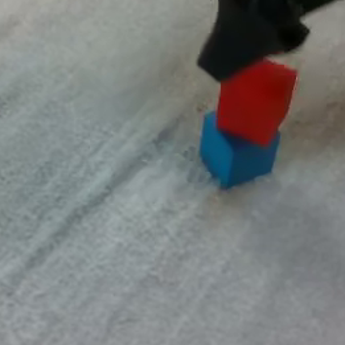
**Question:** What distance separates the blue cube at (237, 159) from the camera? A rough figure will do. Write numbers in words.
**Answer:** Five hundred sixty-four millimetres

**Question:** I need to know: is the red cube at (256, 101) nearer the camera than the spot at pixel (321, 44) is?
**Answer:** Yes

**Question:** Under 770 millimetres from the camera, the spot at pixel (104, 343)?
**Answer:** Yes

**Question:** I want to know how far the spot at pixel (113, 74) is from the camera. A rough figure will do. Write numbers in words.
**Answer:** Six hundred sixty-one millimetres

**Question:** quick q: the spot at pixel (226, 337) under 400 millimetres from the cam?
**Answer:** No

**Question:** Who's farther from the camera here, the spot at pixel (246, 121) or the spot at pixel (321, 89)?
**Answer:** The spot at pixel (321, 89)

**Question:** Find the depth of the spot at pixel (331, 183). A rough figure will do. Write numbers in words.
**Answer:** Five hundred ninety-seven millimetres

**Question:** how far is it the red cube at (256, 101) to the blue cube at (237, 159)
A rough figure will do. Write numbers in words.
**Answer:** Fifty millimetres

